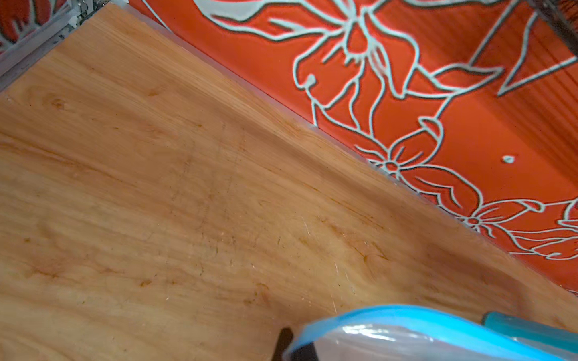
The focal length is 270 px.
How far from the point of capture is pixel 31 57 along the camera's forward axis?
31.9 centimetres

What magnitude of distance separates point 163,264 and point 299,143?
237 millimetres

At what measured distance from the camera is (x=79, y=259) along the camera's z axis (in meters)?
0.225

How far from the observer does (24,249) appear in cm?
21.1

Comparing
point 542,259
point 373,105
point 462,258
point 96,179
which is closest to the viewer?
point 96,179

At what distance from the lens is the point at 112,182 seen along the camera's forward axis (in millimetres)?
260

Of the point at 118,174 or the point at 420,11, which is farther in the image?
the point at 420,11

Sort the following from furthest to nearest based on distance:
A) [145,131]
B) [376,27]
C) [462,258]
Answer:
[462,258] > [376,27] > [145,131]

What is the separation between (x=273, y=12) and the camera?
344mm

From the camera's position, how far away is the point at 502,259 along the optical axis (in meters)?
0.555

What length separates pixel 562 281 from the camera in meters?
0.662

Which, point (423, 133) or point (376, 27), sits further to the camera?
point (423, 133)

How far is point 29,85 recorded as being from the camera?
25.9 cm

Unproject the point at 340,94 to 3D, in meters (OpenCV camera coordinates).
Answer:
(0.078, -0.121, 0.409)

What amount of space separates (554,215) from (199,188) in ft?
2.074

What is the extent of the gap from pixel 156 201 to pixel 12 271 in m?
0.111

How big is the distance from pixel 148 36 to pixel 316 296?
367 millimetres

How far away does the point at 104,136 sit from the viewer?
0.273m

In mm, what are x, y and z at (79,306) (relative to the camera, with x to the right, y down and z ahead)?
(-166, 94, 213)

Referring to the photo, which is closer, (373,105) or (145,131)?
(145,131)

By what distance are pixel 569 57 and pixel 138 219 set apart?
498 millimetres

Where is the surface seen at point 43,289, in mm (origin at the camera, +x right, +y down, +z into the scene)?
(-188, 78, 207)

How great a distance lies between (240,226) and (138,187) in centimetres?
11.0
